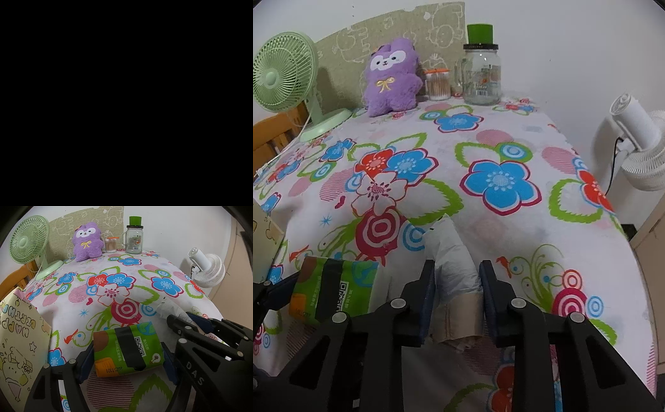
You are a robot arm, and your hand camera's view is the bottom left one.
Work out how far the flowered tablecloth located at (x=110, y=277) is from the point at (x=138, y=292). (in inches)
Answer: It's about 3.5 in.
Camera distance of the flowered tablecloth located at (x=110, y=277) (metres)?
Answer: Somewhere near 0.227 m.
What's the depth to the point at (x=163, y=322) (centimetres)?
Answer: 14.4 cm from the camera.
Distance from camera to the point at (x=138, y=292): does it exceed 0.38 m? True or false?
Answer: false
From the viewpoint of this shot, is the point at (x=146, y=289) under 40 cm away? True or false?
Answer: true
